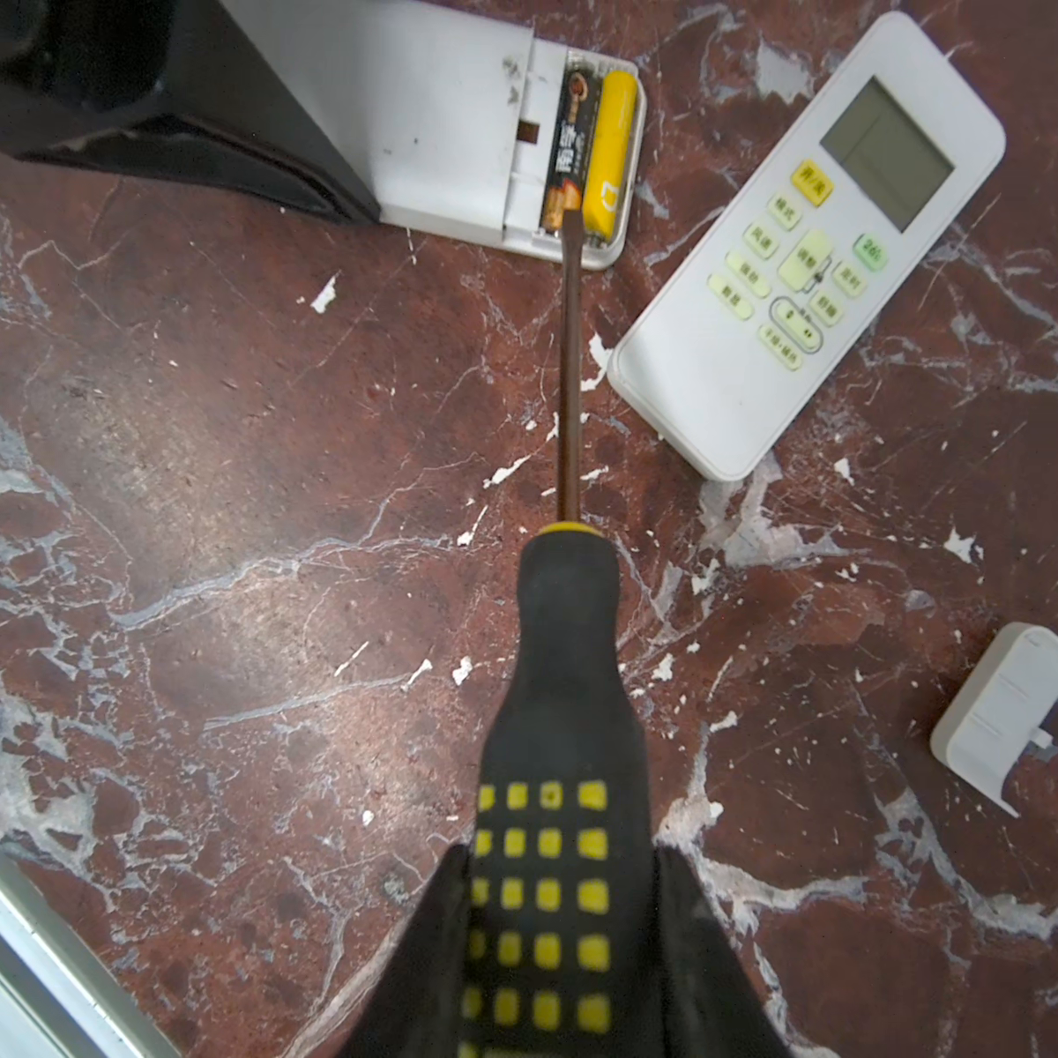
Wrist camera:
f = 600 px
Q1. If paper is unrolled rightward across the image from beyond both, which of the white remote or the yellow battery at pixel (614, 122) vanishes under it second?
A1. the white remote

Q2. Camera's view: is rightward or leftward the way to push the yellow battery at pixel (614, 122) so it ends up touching the white remote?
A2. rightward

